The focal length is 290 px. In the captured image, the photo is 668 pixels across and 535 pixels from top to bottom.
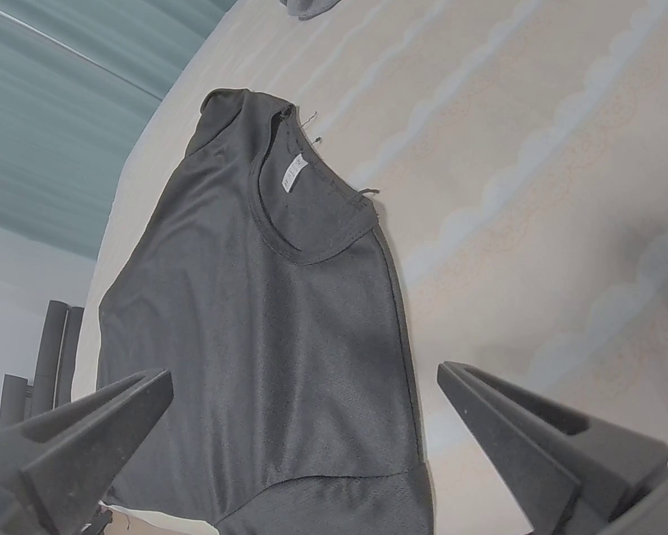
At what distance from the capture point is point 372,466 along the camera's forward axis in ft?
0.436

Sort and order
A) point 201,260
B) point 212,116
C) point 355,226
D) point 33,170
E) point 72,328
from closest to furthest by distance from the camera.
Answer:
point 355,226, point 201,260, point 212,116, point 33,170, point 72,328

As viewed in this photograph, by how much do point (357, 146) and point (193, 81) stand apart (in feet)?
2.665

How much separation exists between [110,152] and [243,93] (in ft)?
5.530

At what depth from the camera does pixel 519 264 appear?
0.124 metres

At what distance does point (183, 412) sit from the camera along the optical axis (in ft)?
0.826

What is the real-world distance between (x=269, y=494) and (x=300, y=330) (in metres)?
0.113

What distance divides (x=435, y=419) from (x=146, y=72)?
1.771 metres

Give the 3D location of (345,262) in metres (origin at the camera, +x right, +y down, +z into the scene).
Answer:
(0.007, -0.003, 0.182)

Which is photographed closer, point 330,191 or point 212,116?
point 330,191

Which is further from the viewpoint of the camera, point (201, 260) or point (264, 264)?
point (201, 260)

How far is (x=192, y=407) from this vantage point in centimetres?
24.5

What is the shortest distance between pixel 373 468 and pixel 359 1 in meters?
0.421

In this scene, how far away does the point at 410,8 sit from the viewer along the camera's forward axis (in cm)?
20.2

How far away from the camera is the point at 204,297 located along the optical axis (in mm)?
275

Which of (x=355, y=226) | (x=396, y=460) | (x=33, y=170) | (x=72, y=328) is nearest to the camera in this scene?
(x=396, y=460)

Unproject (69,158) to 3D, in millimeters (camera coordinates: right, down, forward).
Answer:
(-1658, -637, 1292)

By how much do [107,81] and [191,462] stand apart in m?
1.764

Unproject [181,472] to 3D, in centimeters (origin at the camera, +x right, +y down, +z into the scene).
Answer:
(-13.9, 20.5, 23.3)

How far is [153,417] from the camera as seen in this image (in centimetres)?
7.7

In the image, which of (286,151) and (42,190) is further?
(42,190)

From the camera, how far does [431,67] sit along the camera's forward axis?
0.581 feet

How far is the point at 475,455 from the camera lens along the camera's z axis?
11.6cm
